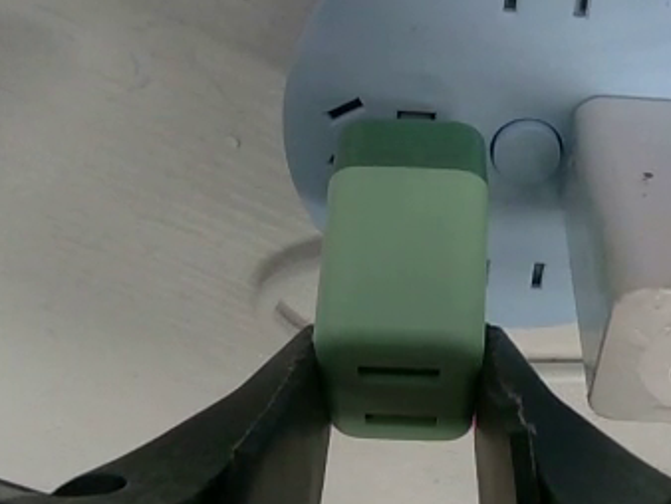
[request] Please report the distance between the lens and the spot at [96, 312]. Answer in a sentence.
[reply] It's about 247 millimetres away.
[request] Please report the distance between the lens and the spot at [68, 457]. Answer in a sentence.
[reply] It's about 299 millimetres away.
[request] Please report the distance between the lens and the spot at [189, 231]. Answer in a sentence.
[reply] It's about 220 millimetres away.
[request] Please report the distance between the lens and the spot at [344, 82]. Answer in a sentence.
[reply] It's about 147 millimetres away.
